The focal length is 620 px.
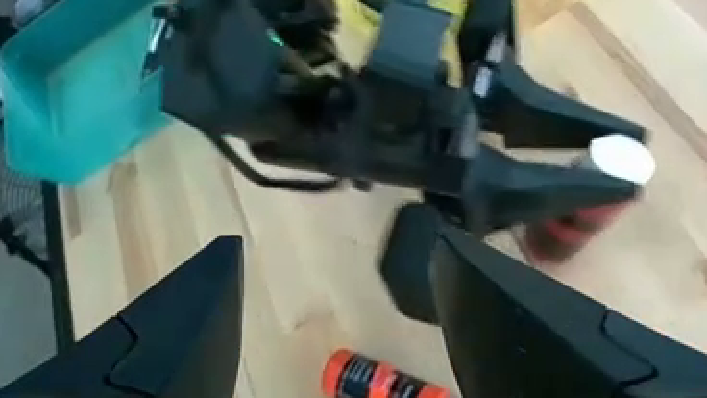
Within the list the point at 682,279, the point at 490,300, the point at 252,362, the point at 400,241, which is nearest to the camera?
the point at 490,300

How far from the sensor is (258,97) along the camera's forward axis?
0.28 meters

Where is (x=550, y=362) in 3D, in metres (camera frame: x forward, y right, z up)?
(0.078, 0.023, -0.019)

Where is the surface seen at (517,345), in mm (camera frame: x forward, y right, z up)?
(86, 21, -19)

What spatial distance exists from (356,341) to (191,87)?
8.95 inches

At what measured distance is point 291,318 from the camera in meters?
0.46

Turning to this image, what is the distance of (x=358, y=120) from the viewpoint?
1.029ft

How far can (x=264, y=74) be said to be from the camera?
0.28 meters

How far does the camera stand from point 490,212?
0.30 meters

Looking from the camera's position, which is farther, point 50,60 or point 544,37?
point 50,60

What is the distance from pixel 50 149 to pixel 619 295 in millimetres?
495

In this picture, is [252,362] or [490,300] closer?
[490,300]

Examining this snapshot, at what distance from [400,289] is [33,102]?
1.729 feet

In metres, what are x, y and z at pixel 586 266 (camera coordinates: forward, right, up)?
(0.402, 0.142, -0.041)

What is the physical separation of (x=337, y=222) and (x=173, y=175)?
17.7cm

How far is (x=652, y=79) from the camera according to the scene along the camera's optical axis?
1.414 ft

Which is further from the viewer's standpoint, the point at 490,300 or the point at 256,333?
the point at 256,333

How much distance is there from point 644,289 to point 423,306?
17.3 centimetres

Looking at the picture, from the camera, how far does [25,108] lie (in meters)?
0.62

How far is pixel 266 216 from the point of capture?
1.660ft

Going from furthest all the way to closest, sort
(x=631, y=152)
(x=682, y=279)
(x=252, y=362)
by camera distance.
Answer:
(x=252, y=362), (x=682, y=279), (x=631, y=152)

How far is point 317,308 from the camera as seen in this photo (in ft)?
1.50

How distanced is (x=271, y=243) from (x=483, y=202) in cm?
23.6
